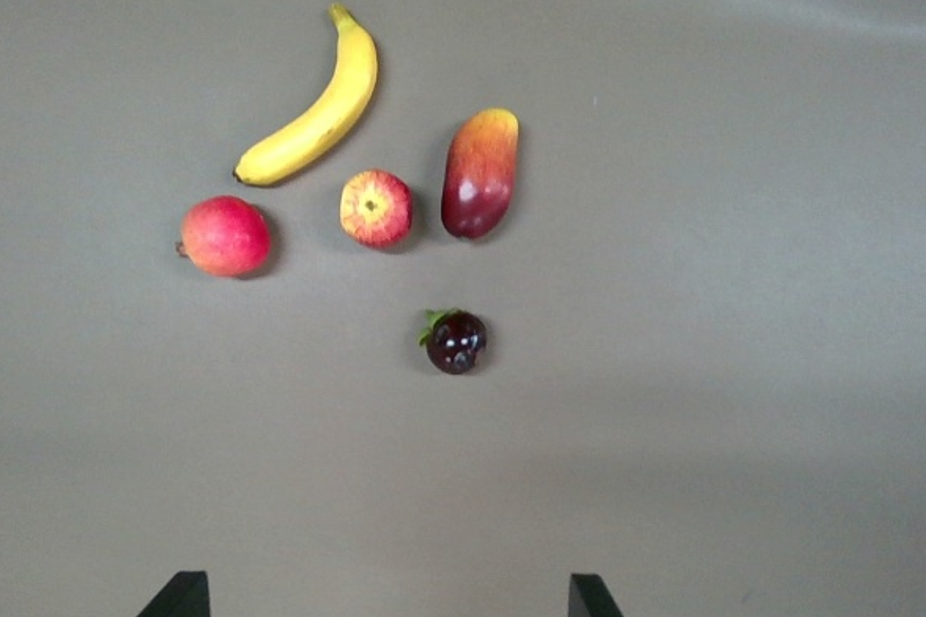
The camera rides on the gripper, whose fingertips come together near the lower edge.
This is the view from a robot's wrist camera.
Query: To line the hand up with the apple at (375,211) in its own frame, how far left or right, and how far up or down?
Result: Shift 1.4 inches left and 6.8 inches up.
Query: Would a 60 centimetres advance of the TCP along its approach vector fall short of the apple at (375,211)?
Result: No.
